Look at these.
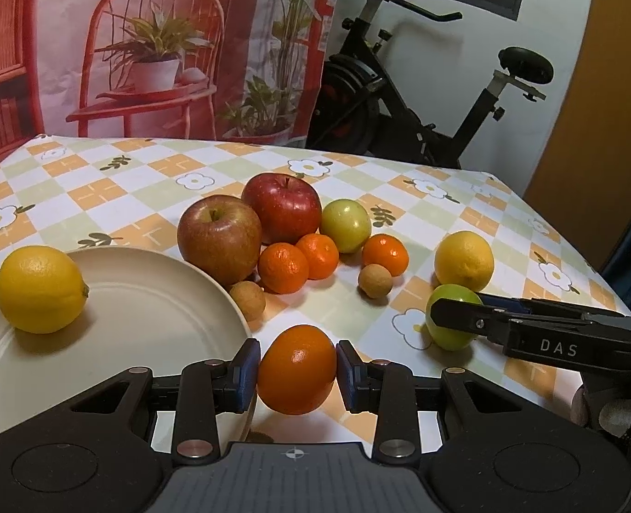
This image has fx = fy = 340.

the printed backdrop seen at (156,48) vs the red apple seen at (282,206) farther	The printed backdrop.
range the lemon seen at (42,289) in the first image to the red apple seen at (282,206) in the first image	8 in.
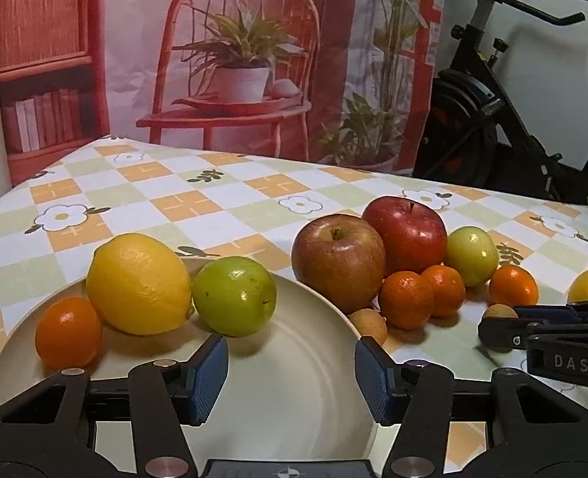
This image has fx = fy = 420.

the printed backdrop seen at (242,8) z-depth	34 in.
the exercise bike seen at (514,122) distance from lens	49 in.
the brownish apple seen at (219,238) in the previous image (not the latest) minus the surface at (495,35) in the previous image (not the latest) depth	-35 in.
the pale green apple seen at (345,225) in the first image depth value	12 in.
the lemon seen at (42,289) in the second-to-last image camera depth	6 in.
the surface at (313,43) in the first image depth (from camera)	46 in.
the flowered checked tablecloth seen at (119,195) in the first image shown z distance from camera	13 in.
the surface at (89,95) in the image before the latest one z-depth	25 in.
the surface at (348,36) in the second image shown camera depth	42 in.
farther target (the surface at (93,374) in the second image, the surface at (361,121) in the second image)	The surface at (361,121) in the second image.
